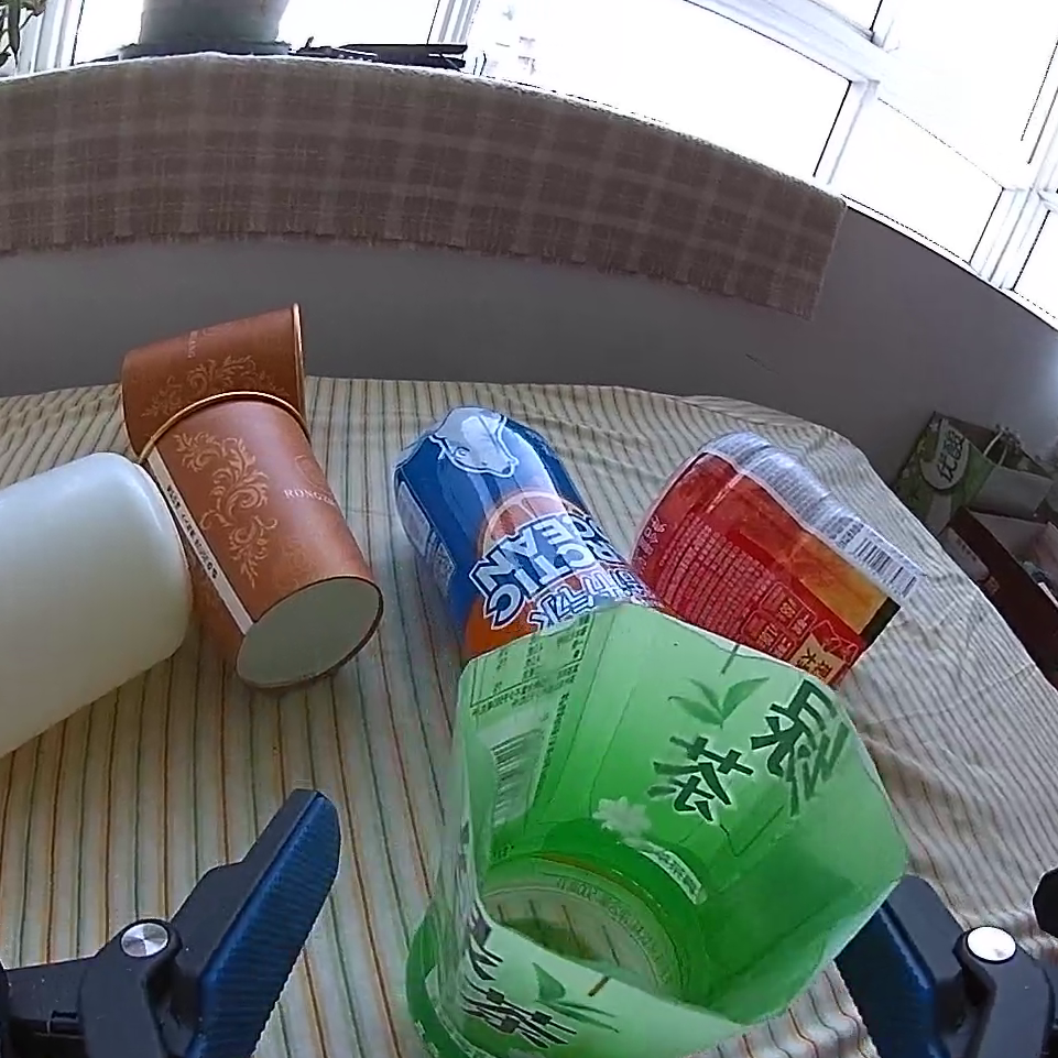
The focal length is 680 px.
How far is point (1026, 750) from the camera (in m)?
0.288
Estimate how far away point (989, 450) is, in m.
0.806
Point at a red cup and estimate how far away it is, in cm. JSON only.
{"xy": [767, 567], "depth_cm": 22.6}
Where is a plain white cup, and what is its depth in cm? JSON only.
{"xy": [19, 611], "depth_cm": 13.3}
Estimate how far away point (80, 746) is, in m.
0.168
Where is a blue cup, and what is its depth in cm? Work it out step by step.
Position in the image: (503, 523)
Opposite edges: (426, 569), (580, 495)
Size in the image = √((580 − 426)² + (569 − 495)²) = 171 px
True size ≈ 5.8 cm
Distance = focal length × true size ÷ size in the image = 680 × 5.8 ÷ 171 = 23.1 cm
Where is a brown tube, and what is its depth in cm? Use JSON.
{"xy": [250, 523], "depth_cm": 18.1}
